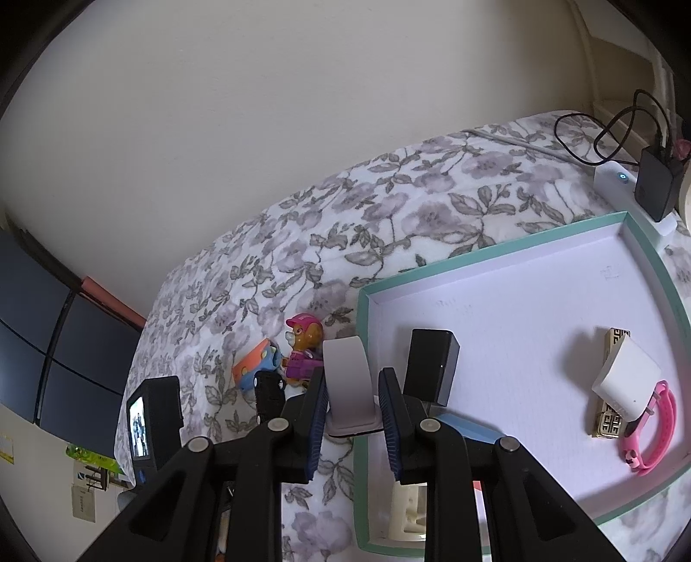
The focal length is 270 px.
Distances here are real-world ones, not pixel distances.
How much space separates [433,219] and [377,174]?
0.540 ft

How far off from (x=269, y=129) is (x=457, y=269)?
0.439 meters

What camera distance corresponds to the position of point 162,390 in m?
0.138

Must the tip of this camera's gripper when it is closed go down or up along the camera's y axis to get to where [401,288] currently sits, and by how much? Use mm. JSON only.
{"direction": "up", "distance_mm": 52}

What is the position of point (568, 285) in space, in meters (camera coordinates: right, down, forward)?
(0.186, -0.016, 0.170)

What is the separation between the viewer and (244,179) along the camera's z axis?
0.515 metres

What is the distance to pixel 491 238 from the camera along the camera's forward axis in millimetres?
234

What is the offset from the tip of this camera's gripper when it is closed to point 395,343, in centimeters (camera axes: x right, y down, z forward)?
(4.0, -0.2, 10.7)

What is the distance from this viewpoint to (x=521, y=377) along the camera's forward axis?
0.164 m

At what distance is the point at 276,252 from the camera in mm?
426

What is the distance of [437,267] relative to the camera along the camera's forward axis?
224mm

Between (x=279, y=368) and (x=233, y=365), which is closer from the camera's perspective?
(x=279, y=368)

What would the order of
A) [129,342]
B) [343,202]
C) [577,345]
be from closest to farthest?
[577,345] → [343,202] → [129,342]

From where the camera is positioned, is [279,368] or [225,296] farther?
[225,296]

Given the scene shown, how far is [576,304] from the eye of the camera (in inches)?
6.32

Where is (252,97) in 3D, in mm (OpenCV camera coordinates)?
(-180, -383, 357)

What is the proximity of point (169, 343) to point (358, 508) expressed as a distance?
557 millimetres

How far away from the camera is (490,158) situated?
0.285 metres

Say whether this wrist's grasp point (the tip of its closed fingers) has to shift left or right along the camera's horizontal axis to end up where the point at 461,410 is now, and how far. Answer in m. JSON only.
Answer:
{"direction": "right", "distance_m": 0.083}

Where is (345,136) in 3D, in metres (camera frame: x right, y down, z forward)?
(-0.009, -0.307, 0.417)

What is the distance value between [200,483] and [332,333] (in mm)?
236

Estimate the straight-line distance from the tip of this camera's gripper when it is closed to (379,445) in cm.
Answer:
10.6

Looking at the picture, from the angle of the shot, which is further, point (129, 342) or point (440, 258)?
point (129, 342)

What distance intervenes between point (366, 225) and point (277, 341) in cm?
18.7

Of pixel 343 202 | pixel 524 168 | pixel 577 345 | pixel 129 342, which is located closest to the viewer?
pixel 577 345

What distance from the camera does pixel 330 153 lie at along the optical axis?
44.6 cm

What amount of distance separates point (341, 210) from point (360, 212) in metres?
0.042
